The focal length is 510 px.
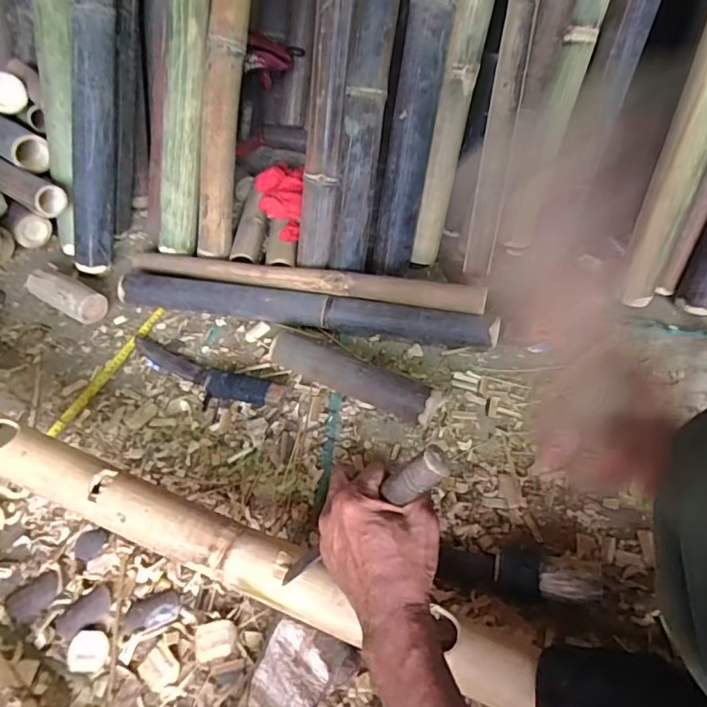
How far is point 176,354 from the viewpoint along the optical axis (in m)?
0.844

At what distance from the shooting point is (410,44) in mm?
747

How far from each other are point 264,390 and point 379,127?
17.45 inches

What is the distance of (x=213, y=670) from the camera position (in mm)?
561

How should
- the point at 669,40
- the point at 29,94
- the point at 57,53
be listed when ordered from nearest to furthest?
the point at 57,53 < the point at 29,94 < the point at 669,40

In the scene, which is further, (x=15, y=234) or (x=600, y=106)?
(x=15, y=234)

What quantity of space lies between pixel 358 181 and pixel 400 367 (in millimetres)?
308

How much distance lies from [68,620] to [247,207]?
2.467 ft

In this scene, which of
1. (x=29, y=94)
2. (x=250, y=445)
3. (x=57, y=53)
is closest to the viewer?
(x=250, y=445)

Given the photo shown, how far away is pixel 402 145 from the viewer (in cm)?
81.3

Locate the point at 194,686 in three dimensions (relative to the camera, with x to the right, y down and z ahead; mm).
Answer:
(-167, 348, 552)

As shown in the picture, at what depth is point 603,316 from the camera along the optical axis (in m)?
0.861

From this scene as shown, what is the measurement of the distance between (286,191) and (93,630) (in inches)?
30.28

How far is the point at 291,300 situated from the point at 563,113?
0.565m

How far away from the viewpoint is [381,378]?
0.750m

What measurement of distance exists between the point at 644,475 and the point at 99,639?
22.66 inches

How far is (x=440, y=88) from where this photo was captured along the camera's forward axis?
0.794 meters

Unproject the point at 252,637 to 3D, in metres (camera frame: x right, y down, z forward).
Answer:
(-0.111, 0.310, 0.578)

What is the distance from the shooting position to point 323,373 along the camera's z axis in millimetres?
761

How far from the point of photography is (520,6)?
736 mm

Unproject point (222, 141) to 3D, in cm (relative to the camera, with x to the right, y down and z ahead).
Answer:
(-22.8, -36.7, 86.9)

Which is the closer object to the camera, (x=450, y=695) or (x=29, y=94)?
(x=450, y=695)

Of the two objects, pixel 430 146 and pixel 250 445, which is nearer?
pixel 250 445
